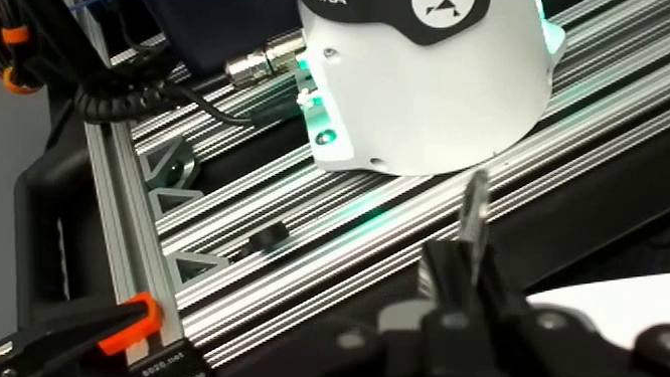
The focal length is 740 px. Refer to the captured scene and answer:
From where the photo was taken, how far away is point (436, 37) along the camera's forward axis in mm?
395

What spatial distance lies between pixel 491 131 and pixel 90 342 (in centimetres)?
26.5

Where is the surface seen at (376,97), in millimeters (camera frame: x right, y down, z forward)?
(24, -53, 429)

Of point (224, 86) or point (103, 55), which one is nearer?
point (224, 86)

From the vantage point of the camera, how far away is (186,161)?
0.581m

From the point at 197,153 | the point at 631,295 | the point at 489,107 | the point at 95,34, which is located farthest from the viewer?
the point at 95,34

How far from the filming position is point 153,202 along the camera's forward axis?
0.526 metres

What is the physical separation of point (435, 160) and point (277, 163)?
0.118 metres

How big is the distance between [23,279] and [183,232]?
4.86 inches

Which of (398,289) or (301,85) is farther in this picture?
(301,85)

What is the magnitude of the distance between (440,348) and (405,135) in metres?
0.326

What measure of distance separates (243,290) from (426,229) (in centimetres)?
11.3

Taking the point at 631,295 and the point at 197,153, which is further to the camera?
the point at 197,153

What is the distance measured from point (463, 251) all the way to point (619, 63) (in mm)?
352

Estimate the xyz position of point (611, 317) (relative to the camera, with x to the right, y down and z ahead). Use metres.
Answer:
(0.144, 0.067, 0.385)

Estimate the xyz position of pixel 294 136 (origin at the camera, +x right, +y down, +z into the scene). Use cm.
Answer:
(-3.2, -4.1, 58.1)

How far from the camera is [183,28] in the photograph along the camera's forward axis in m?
0.582

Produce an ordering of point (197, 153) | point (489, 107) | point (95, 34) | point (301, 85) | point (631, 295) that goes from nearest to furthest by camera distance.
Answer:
point (631, 295) < point (489, 107) < point (301, 85) < point (197, 153) < point (95, 34)

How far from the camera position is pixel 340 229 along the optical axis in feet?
1.450

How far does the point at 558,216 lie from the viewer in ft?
1.458

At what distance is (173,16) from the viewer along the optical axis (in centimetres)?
57.3

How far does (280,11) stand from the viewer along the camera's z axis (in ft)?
1.944

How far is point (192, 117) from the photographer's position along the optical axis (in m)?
0.587
